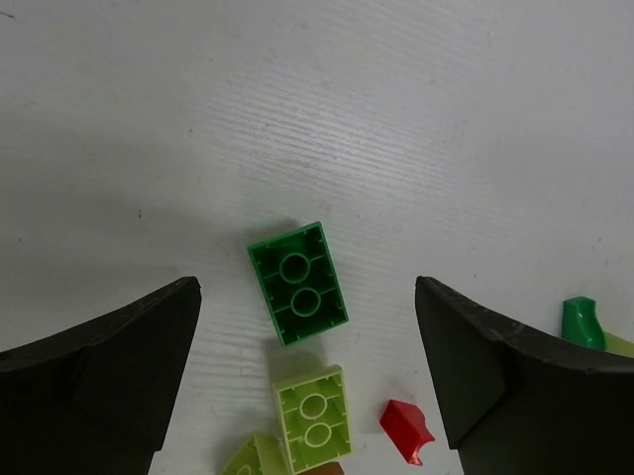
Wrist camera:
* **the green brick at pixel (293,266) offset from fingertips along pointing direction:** 14 millimeters
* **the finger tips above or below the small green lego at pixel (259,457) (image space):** above
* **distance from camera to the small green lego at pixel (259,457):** 180 millimeters
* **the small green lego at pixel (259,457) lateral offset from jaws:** 23 millimeters to the left
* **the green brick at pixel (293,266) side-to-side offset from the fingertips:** 5 millimeters to the left
